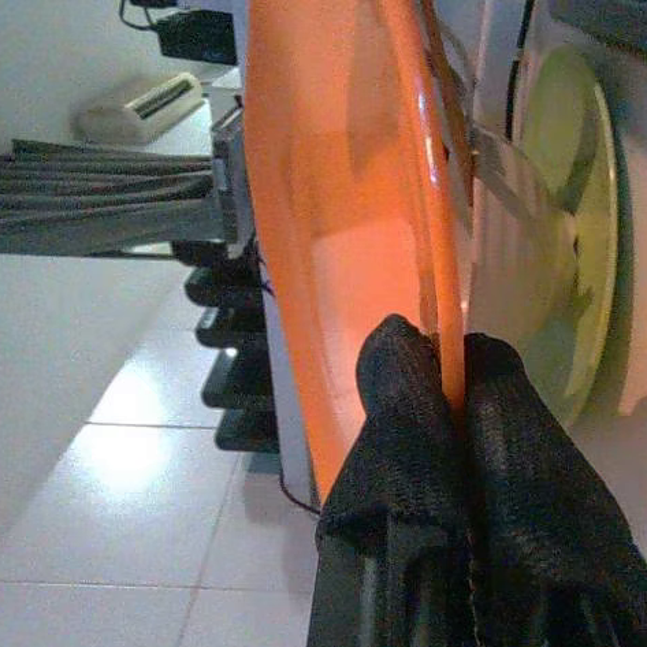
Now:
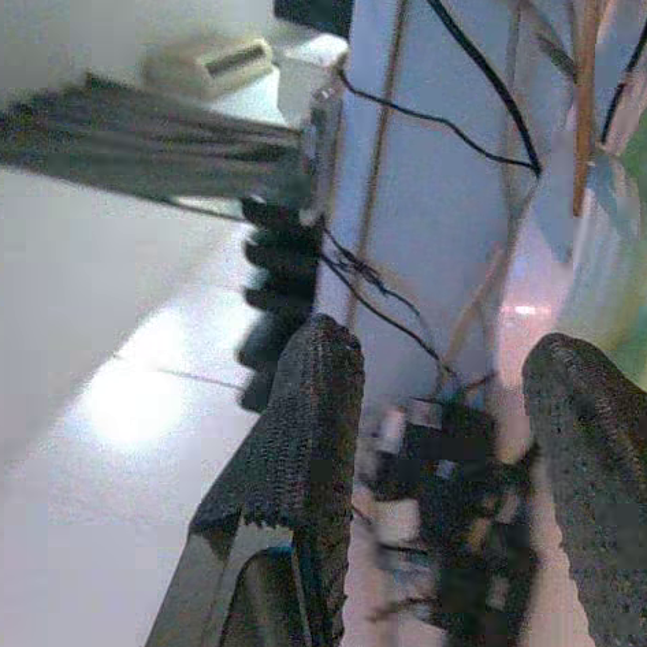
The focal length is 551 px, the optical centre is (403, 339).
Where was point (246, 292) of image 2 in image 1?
[199, 332]
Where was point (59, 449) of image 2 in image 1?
[44, 526]
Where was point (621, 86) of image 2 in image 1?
[516, 63]
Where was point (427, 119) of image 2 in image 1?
hidden
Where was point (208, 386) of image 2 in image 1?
[186, 432]
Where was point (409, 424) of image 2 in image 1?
hidden
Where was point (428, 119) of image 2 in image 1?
hidden
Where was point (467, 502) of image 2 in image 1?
hidden
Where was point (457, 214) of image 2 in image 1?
hidden
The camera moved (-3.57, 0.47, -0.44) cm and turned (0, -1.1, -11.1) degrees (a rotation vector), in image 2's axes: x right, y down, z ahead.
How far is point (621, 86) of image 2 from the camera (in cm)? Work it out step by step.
Same point in image 1: (516, 63)
Lens distortion: small
Without the rotation = (516, 63) rotated by (0, 1.1, 11.1) degrees = (578, 90)
Disparity in x = 578 - 621 = -43 px
Pixels from centre = 578 - 403 = 175 px
Depth = (focal length * move right - pixels from centre * move ahead) / disparity = (551 * (-3.57) - 175 * (-0.44)) / (-43) = (-1967.07 - (-77)) / (-43) = -1890.07 / (-43) = 44.0 cm
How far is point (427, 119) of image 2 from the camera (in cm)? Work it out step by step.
Same point in image 1: hidden, so can't triangulate
Depth ≈ 48.8 cm
